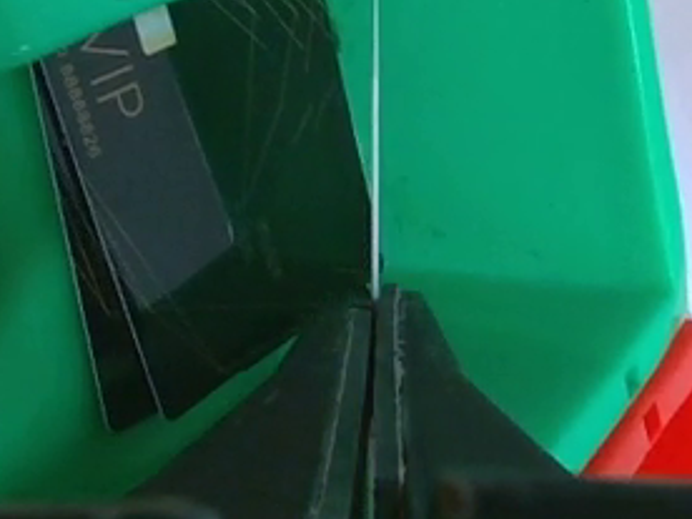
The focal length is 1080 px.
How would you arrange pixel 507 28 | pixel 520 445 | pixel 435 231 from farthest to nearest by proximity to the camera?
pixel 435 231 → pixel 507 28 → pixel 520 445

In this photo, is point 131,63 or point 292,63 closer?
point 131,63

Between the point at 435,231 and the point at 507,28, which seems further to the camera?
the point at 435,231

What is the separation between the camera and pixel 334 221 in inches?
10.15

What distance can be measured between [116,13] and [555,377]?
0.131 meters

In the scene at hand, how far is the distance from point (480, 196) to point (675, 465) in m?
0.075

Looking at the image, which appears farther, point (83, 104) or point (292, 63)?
point (292, 63)

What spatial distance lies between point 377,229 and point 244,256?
4.4cm

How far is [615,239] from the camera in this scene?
0.762 feet

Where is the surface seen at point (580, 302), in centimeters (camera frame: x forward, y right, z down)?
(23.9, 5.2, 0.9)

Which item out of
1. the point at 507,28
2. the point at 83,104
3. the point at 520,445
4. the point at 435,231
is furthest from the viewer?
the point at 435,231

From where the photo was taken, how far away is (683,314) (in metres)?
0.239

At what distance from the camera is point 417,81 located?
244 mm

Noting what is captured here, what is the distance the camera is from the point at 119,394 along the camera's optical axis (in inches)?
8.32

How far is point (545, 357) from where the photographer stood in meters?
0.226

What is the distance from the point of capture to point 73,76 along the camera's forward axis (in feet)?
0.649

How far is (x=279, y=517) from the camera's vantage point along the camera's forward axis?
0.075 metres

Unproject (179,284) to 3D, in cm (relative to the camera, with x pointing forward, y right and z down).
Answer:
(22.2, -3.4, 0.5)

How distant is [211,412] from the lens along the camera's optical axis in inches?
8.93

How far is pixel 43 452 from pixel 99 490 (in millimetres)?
13

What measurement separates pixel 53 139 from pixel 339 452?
124mm

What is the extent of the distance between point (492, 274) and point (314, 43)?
6.9cm

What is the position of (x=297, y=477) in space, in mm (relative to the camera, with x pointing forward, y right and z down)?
(84, -4, 17)
